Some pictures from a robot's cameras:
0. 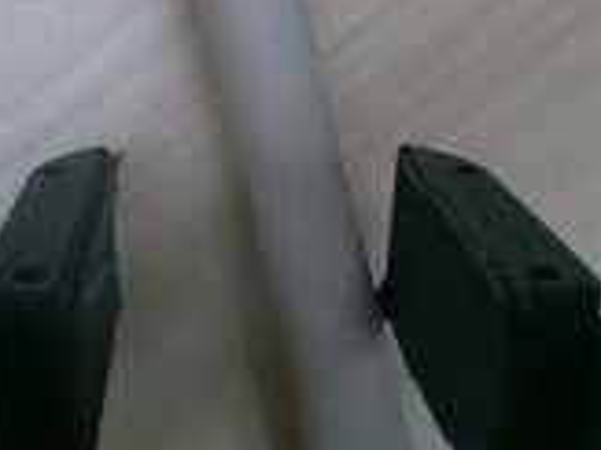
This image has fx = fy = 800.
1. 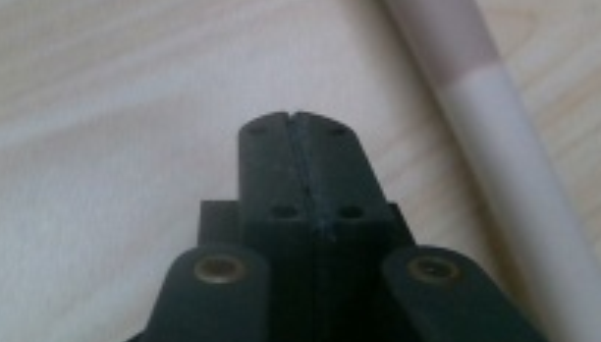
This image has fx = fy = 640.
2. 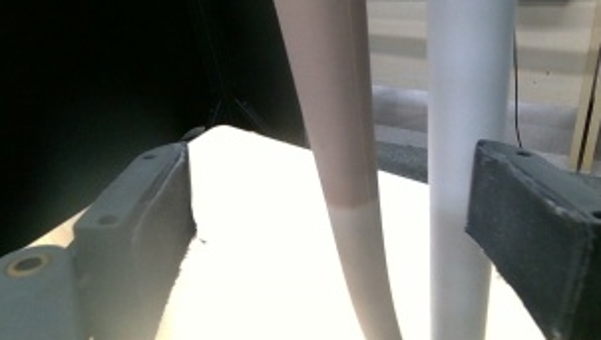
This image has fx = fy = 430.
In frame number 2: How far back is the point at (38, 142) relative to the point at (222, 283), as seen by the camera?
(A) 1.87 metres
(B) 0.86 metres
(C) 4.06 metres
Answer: (B)
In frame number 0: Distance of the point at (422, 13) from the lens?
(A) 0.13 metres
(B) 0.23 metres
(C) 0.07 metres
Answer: (A)
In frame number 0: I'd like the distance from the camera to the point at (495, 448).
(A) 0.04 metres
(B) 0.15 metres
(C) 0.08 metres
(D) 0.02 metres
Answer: (C)
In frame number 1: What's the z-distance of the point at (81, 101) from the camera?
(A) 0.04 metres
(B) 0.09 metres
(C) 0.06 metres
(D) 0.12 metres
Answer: (D)
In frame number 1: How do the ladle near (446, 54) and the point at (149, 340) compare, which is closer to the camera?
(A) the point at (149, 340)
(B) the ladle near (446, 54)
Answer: (A)
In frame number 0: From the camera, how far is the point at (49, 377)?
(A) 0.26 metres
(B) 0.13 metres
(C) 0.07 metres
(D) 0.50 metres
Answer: (C)
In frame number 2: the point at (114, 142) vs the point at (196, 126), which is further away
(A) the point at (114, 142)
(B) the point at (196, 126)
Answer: (B)
